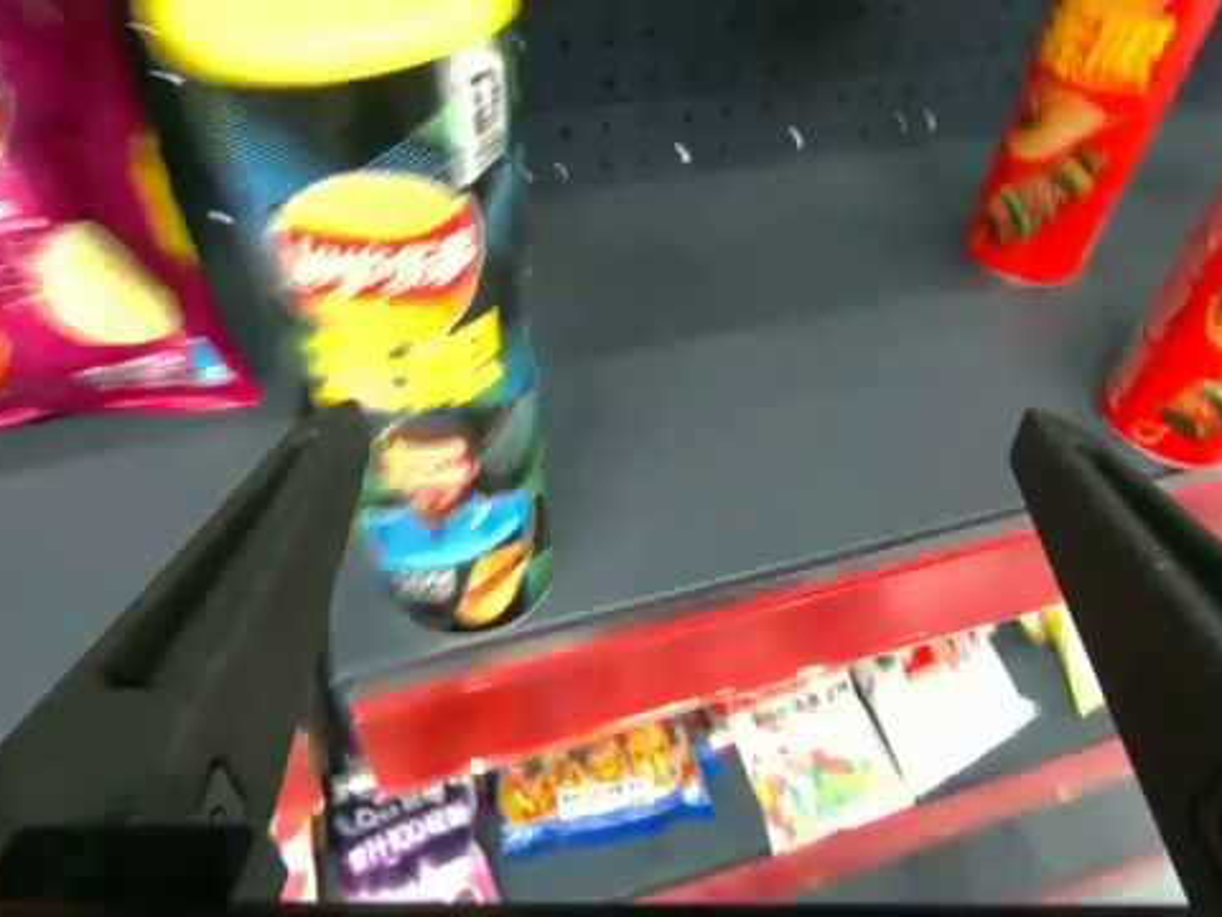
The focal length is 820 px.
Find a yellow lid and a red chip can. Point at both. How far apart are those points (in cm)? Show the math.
Yellow lid: at (240, 42), depth ~ 14.5 cm
Red chip can: at (1118, 49), depth ~ 35.3 cm
Gap across the image ~ 30.1 cm
Depth gap = 35.3 - 14.5 = 20.8 cm
Total distance = sqrt(gap across the image**2 + depth gap**2) = sqrt(30.1**2 + 20.8**2) = 36.6 cm
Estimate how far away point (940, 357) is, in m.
0.40
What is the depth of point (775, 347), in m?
0.41
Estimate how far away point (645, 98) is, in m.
0.48
